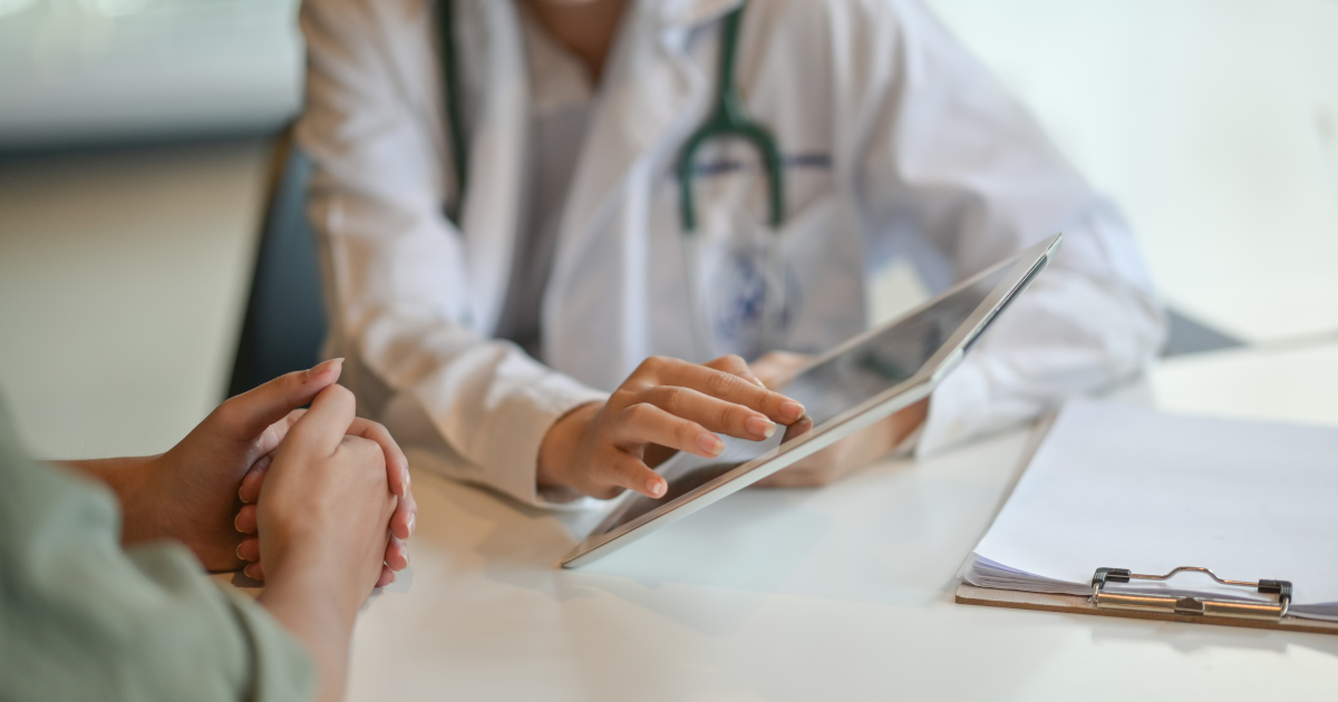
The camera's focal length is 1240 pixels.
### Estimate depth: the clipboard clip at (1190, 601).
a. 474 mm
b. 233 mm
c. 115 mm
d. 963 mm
a.

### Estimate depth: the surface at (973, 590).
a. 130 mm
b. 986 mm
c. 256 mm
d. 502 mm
d.

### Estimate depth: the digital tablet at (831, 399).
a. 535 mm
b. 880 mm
a.

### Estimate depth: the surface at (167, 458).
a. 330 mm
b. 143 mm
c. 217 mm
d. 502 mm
d.

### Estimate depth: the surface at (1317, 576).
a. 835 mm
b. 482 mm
b.

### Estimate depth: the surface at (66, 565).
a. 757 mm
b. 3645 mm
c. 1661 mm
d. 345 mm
d.

